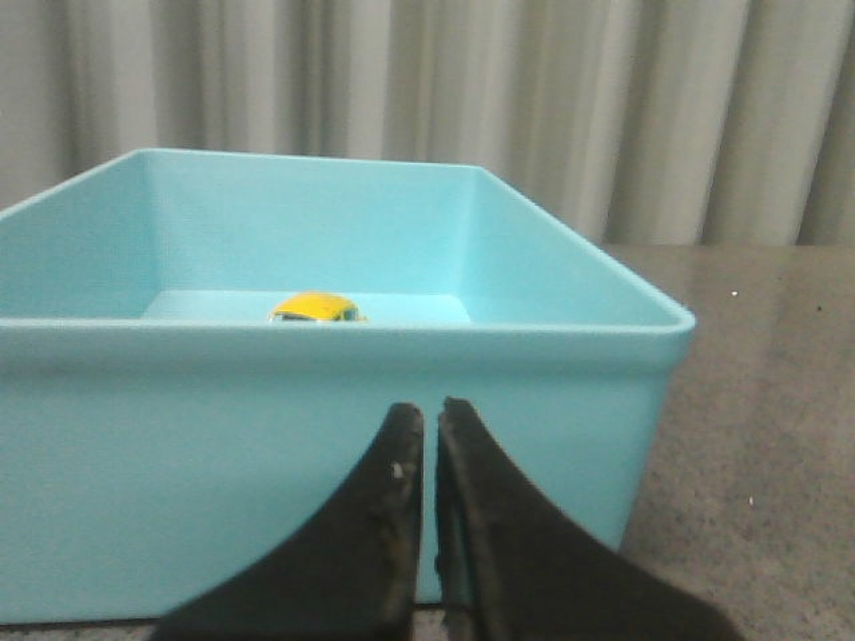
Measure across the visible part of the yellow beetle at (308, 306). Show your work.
True span ≈ 4.7 cm
Opposite edges: (275, 306), (357, 306)
Span in pixels = 357 − 275 = 82 px
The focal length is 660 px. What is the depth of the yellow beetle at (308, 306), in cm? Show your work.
Depth = focal length × true span / span in pixels = 660 × 4.7 / 82 = 37.8 cm
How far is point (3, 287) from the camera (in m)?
0.26
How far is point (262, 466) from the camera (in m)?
0.19
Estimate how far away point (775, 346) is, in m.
0.48
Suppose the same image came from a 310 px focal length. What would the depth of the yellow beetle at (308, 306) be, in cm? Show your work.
Depth = focal length × true span / span in pixels = 310 × 4.7 / 82 = 17.8 cm
